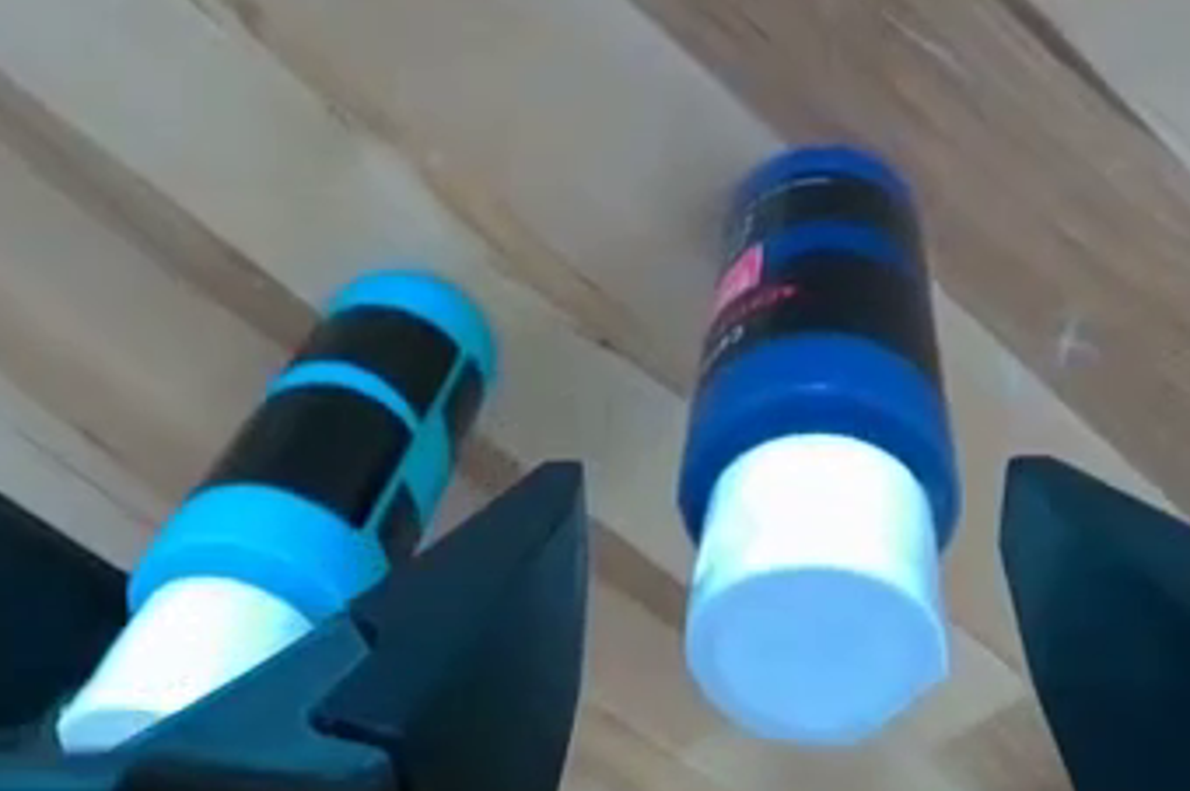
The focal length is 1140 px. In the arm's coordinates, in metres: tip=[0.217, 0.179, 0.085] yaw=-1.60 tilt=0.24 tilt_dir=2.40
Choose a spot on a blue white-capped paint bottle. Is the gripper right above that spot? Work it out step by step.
Blue white-capped paint bottle: pixel (820, 474)
Going straight down, the gripper lands at: (830, 393)
Offset right in the image: about -0.001 m
Offset up in the image: about -0.004 m
Image right, in the arm's axes = (cos(yaw), sin(yaw)) = (cos(-1.60), sin(-1.60)) = (-0.029, -1.000)
Image up, in the arm's axes = (-sin(yaw), cos(yaw)) = (1.000, -0.029)
Move = offset right * image right + offset up * image up = -0.001 * (-0.029, -1.000) + (-0.004) * (1.000, -0.029) = (-0.004, 0.001) m
Goal = tip + move = (0.217, 0.179) + (-0.004, 0.001) = (0.213, 0.180) m
Distance to move = sqrt((-0.004)^2 + 0.001^2) = 0.004 m
Lined up (within 0.02 m)? 0.004 < 0.02, so yes
